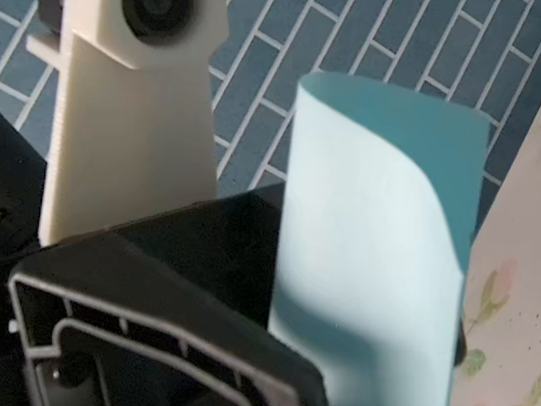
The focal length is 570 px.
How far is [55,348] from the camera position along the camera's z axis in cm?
13.8

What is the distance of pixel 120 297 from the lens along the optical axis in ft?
0.423

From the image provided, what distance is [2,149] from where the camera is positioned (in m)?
0.216

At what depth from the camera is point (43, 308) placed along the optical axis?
0.139m

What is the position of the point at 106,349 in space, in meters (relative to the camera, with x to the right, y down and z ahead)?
(-0.032, 0.028, 0.139)

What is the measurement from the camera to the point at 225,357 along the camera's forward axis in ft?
0.382

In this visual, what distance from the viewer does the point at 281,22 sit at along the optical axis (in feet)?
2.211

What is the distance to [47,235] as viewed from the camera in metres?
0.167

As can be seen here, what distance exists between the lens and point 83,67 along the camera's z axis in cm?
16.0

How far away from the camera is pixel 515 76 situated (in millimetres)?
684
